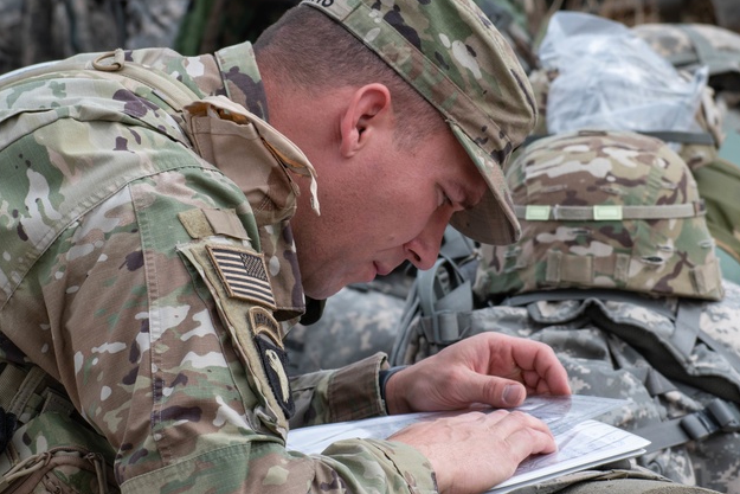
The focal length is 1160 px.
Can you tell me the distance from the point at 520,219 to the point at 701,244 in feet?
1.56

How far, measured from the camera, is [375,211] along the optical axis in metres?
2.08

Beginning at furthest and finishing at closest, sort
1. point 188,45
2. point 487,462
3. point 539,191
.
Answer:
point 188,45 > point 539,191 > point 487,462

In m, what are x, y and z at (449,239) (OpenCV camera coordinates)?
(0.23, -0.02, 3.35)

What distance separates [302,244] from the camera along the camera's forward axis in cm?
212

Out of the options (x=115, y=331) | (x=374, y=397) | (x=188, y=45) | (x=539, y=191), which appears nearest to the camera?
(x=115, y=331)

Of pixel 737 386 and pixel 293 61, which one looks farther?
pixel 737 386

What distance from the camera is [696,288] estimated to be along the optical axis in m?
3.00

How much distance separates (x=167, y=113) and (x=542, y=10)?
594 cm

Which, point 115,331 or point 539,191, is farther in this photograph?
point 539,191

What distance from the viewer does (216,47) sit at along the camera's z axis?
5.32 meters

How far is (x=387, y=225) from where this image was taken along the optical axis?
211 cm

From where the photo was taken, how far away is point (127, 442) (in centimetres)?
158

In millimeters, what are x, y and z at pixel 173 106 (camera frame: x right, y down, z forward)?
(-326, -233, 1918)

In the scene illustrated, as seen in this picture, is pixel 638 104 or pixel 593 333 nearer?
pixel 593 333

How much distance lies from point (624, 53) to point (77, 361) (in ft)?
10.2

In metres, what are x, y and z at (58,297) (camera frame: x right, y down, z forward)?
(-0.44, 0.07, 1.64)

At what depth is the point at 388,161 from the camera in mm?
2061

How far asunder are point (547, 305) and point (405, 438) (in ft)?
3.62

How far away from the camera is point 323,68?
2.06m

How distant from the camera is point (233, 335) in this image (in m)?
1.62

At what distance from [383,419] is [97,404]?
91 centimetres

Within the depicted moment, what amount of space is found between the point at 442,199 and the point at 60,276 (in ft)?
2.62
